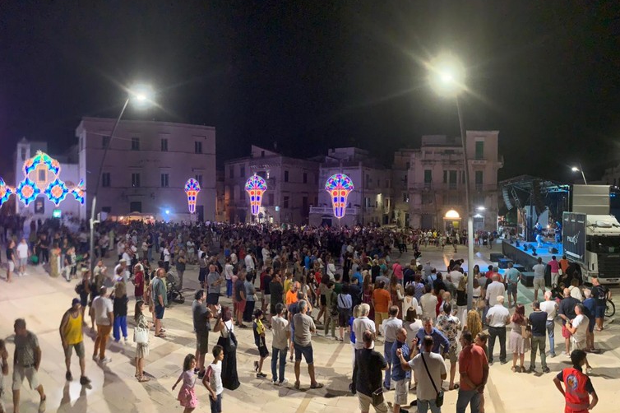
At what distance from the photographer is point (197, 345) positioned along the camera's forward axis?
7.87 meters

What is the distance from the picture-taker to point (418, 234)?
3081cm

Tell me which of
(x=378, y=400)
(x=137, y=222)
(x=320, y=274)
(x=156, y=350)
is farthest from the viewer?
(x=137, y=222)

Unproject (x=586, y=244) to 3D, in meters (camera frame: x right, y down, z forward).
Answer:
(10.36, 1.43, 16.32)

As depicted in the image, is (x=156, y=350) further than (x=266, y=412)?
Yes

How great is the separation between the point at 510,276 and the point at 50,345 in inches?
466

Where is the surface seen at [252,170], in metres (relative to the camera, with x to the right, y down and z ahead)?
(-6.69, -4.12, 50.17)

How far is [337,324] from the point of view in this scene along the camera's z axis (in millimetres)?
11705

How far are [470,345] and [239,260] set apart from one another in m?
12.0

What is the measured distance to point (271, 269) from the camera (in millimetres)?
13224

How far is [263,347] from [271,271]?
184 inches

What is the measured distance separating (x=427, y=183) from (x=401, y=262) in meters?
22.4

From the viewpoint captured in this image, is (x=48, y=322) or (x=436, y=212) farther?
(x=436, y=212)

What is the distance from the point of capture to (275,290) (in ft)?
34.4

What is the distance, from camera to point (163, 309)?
988cm

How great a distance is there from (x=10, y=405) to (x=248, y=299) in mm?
5364

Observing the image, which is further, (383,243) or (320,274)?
(383,243)

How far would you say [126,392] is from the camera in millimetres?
7135

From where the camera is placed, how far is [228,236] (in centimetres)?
2515

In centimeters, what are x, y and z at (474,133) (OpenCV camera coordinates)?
(1617, -714, 4272)

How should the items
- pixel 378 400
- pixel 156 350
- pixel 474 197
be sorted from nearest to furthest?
pixel 378 400, pixel 156 350, pixel 474 197

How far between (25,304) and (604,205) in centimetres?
2072

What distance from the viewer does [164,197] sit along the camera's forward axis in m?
43.0
